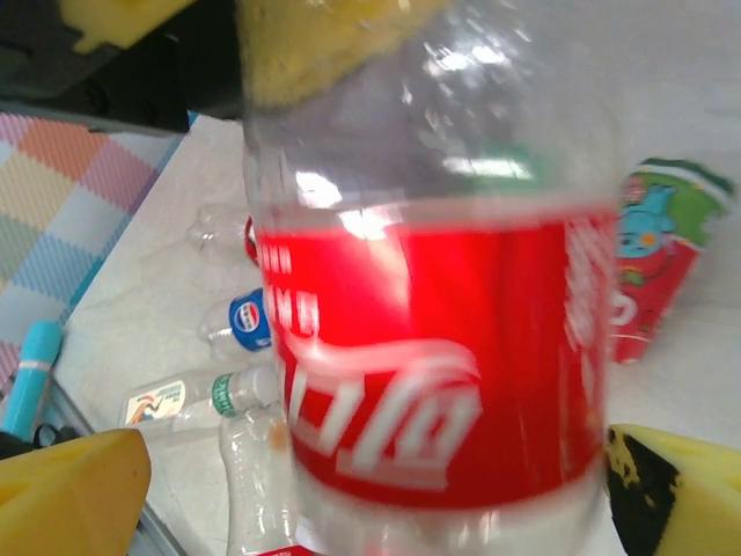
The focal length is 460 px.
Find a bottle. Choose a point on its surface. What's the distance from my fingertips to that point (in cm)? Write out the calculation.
Where the fingertips would meet: pixel (372, 451), depth: about 9.3 cm
Bottle: pixel (235, 329), depth: about 41.3 cm
Forward = object depth - fingertip depth = 41.3 - 9.3 = 32.0 cm
Right of the fingertips: about -11.9 cm
Down from the fingertips: about 1.0 cm
Straight-line distance = sqrt(forward^2 + right^2 + down^2) = sqrt(32.0^2 + (-11.9)^2 + 1.0^2) = 34.2 cm
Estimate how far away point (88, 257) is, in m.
0.735
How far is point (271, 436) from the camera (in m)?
0.414
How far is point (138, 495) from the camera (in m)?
0.091
